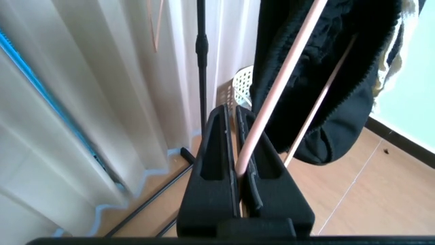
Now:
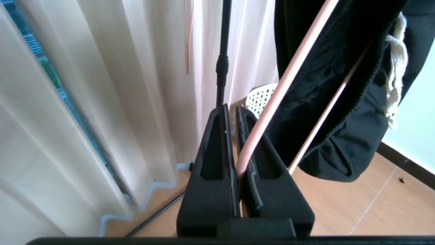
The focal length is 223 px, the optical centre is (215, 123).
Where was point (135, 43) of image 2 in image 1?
[110, 27]
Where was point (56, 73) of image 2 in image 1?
[28, 63]
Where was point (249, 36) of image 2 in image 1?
[231, 14]
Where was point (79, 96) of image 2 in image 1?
[56, 86]
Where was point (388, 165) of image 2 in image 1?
[374, 138]
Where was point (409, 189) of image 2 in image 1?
[393, 159]
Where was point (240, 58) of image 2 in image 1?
[223, 38]
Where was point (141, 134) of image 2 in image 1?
[128, 122]
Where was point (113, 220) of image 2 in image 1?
[108, 209]
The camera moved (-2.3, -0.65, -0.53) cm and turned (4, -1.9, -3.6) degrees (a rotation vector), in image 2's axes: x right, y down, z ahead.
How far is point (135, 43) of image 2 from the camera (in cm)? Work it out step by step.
Match in image 1: (110, 27)
Lens distortion: small
Corrected for the turn = (110, 27) rotated by (-4, 1.9, 3.6) degrees = (127, 40)
Disparity in x = 127 − 135 = -8 px, too small to triangulate
Estimated depth ≈ 68.7 cm
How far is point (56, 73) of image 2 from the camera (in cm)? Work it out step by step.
Match in image 1: (28, 63)
Lens distortion: small
Corrected for the turn = (28, 63) rotated by (-4, 1.9, 3.6) degrees = (47, 70)
Disparity in x = 47 − 56 = -9 px, too small to triangulate
Estimated depth ≈ 60.1 cm
